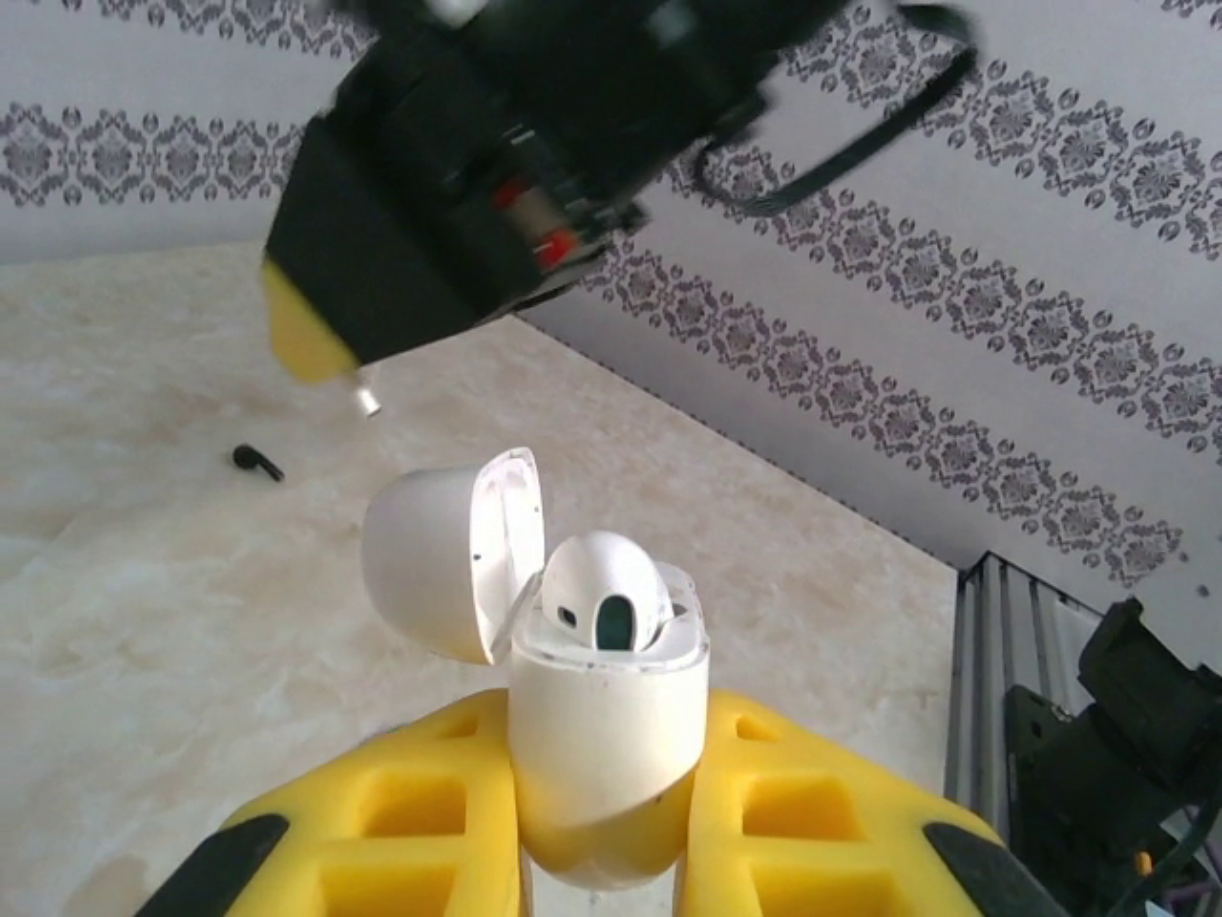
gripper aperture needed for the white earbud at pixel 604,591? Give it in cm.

1.3 cm

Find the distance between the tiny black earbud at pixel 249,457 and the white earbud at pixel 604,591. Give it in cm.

42.2 cm

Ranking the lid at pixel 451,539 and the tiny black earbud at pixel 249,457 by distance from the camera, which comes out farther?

the tiny black earbud

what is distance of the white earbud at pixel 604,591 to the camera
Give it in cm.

7.1 cm

